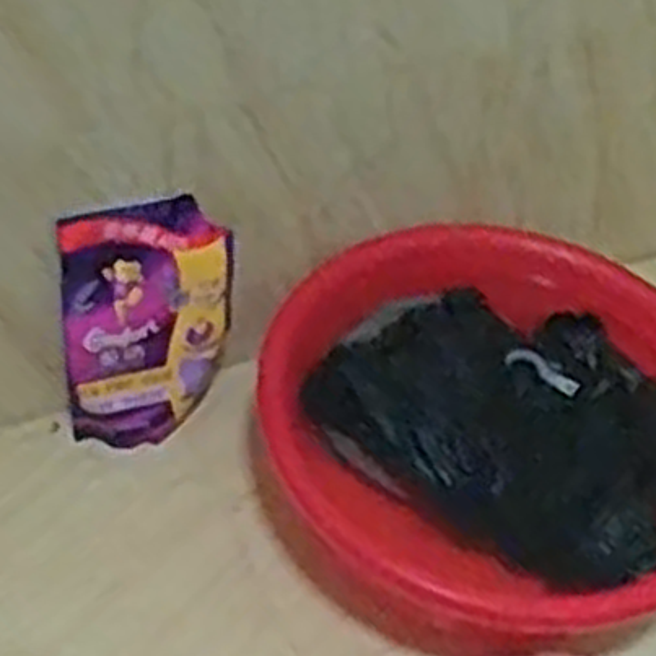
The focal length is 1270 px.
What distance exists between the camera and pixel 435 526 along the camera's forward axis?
94.3 cm

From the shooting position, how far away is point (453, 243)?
102.2 centimetres

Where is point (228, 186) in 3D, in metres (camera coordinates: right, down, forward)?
(-0.071, -0.101, 0.914)

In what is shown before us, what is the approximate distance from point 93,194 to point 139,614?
301mm

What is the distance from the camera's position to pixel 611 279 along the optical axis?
1.061m

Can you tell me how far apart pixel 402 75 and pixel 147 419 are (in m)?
0.326

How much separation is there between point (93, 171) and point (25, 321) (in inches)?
5.35

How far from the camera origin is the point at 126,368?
96.9 cm

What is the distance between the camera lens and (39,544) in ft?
3.015

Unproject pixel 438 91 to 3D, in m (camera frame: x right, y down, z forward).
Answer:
(0.079, -0.169, 0.932)

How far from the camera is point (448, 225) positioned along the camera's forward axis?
1.034 meters

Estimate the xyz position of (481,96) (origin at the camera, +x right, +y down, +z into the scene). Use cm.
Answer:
(11.2, -16.9, 95.4)

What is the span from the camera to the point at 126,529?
3.092 ft

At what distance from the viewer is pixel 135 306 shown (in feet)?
3.090

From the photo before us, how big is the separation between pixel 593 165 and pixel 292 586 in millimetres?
434

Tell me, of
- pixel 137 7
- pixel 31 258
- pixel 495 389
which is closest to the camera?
pixel 137 7

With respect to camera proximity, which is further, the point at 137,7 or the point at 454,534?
the point at 454,534

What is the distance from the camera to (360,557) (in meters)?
0.936

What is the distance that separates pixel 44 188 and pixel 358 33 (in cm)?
23.2

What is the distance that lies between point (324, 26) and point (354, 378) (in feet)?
0.882

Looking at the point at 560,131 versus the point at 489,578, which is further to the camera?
the point at 560,131

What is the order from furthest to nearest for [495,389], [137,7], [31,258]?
[495,389]
[31,258]
[137,7]

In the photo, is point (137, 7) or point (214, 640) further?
point (214, 640)
